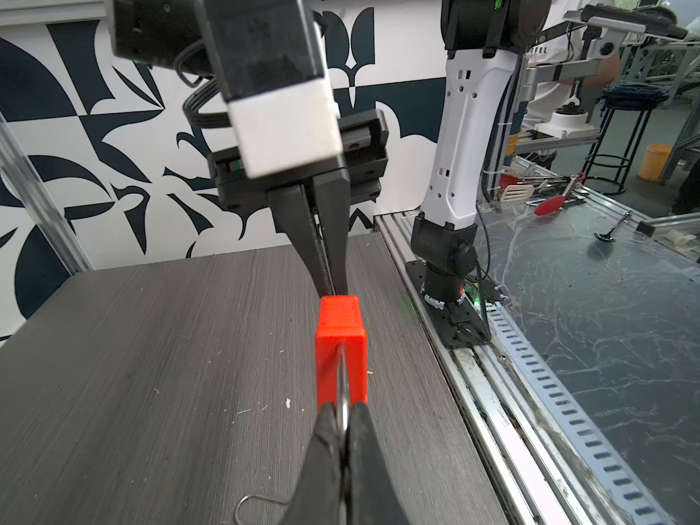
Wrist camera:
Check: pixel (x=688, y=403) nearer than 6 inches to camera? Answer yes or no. No.
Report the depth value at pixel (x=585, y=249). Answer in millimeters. It's roughly 598 millimeters from the lens.
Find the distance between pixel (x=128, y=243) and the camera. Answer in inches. Roughly 27.7 inches from the viewpoint.
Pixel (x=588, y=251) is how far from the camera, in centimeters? 59.1 centimeters from the camera.
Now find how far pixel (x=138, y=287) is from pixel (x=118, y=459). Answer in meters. Around 0.349 meters, point to point.
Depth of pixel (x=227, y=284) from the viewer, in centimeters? Maybe 59.3 centimeters.
